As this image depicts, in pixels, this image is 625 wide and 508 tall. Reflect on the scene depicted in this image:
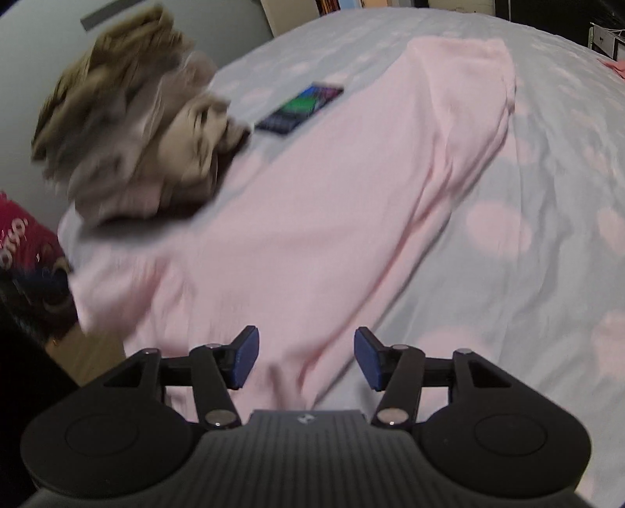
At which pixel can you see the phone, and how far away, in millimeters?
[301, 108], 449 millimeters

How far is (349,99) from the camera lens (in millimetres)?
450

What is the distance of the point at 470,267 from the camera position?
23.8 cm

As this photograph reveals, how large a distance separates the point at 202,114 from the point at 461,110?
0.392 m

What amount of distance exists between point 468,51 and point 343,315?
0.770 m

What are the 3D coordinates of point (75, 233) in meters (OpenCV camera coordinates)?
(-0.514, -0.065, 0.490)

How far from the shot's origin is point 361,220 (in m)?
0.278

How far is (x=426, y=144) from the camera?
0.320 m

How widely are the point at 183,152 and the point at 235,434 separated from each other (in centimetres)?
35.7

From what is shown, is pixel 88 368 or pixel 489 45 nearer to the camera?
pixel 489 45

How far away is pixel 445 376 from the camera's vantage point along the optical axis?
85 mm

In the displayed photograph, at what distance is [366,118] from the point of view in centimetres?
39.9

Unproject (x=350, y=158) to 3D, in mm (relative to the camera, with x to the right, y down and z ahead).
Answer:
(52, -131, 346)

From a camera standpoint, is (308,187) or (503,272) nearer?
(503,272)

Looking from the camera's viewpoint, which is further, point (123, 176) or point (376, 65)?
point (376, 65)

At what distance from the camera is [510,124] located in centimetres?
33.5

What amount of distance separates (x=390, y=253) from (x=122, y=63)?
0.363 meters

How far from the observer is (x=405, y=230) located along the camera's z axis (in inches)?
9.92
